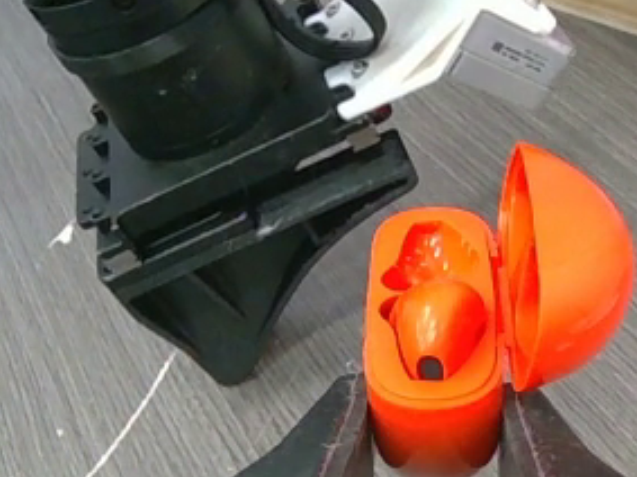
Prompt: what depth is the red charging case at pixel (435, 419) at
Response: 12 centimetres

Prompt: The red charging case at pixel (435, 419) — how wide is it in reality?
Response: 5 centimetres

